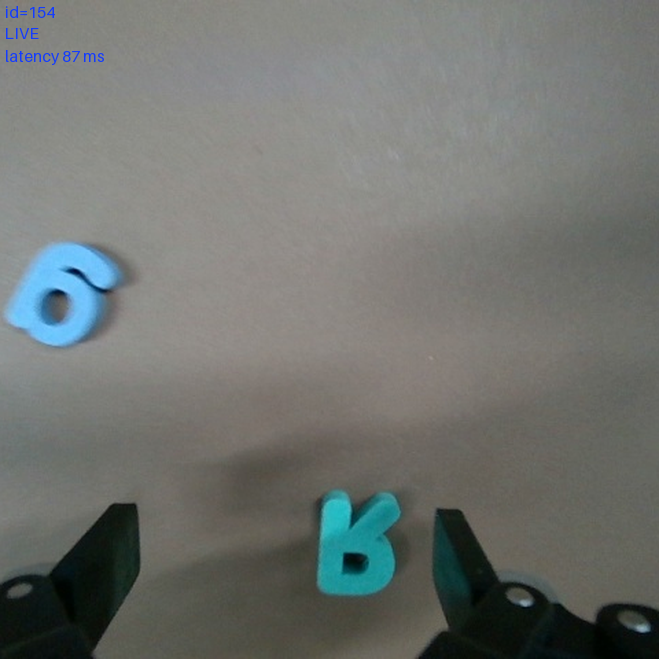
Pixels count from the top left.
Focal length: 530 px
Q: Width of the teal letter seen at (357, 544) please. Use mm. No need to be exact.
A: About 24 millimetres.
